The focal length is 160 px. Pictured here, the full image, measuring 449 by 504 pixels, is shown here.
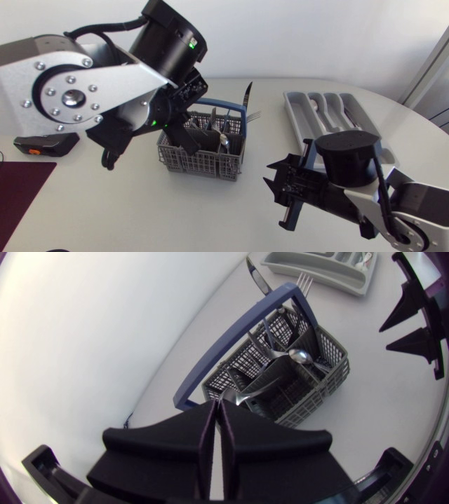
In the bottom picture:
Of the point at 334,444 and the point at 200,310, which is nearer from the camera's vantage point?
the point at 334,444

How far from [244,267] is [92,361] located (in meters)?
0.79

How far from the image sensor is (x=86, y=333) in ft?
1.56

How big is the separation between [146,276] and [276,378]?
0.58 meters

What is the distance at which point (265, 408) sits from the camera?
263 millimetres

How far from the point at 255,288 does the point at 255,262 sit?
19.4cm

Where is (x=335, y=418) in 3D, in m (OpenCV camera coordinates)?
(0.217, 0.097, 0.222)

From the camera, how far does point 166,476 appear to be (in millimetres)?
32

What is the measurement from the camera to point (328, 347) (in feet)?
0.68

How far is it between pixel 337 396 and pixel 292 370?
11.1 cm

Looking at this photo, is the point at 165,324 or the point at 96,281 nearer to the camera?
the point at 96,281

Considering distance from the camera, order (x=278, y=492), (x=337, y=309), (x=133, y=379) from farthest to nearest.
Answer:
1. (x=133, y=379)
2. (x=337, y=309)
3. (x=278, y=492)

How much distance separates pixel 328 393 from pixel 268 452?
9.17 inches

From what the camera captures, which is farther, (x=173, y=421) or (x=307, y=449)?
(x=173, y=421)

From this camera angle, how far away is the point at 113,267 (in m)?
0.41

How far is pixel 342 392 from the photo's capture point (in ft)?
0.76

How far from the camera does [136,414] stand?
723 mm

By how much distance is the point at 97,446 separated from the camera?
0.75 metres

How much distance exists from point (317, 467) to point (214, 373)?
0.27 m

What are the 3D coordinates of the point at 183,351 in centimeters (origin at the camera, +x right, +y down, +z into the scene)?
(-14.0, -6.2, 63.6)

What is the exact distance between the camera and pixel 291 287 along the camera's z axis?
0.14 m

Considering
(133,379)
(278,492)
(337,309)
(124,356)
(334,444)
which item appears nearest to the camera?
(278,492)

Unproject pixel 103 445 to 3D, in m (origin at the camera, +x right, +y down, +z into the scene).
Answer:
(-0.779, 0.541, 0.774)
